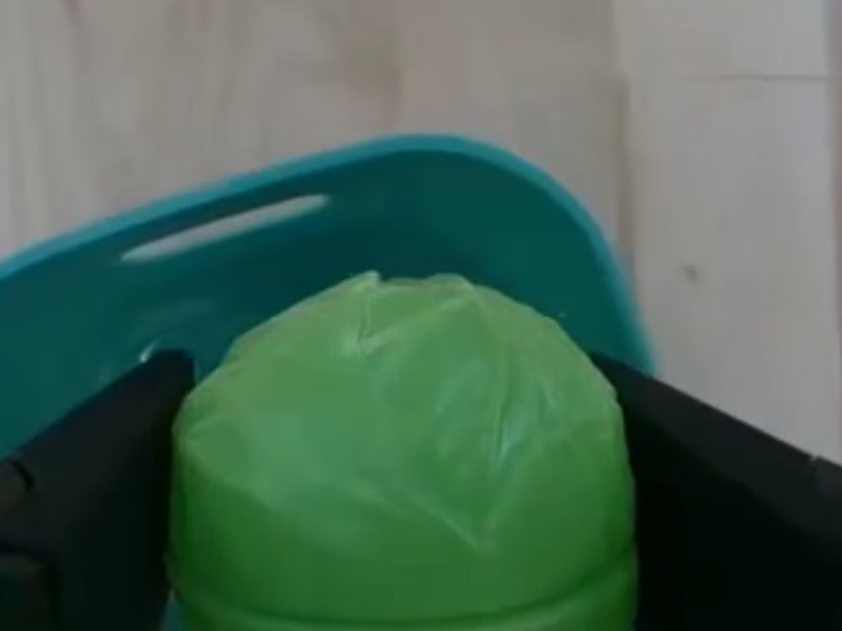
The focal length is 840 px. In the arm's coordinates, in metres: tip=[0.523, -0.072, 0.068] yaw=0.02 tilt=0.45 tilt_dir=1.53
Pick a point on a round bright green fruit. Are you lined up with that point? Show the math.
Round bright green fruit: at (395, 454)
Going straight down, the gripper lands at: (395, 398)
Error right in the picture ≈ -0.004 m
Error up in the picture ≈ -0.003 m
Picture right, in the arm's axes = (cos(yaw), sin(yaw)) = (cos(0.02), sin(0.02)) = (1.000, 0.020)
Picture up, in the arm's axes = (-sin(yaw), cos(yaw)) = (-0.020, 1.000)
Move = error right · picture right + error up · picture up = -0.004 · (1.000, 0.020) + (-0.003) · (-0.020, 1.000) = (-0.004, -0.003) m
New position = tip + move = (0.523, -0.072) + (-0.004, -0.003) = (0.519, -0.075) m
Length of the move = √((-0.004)² + (-0.003)²) = 0.005 m
Lined up (within 0.02 m)? 0.005 < 0.02, so yes
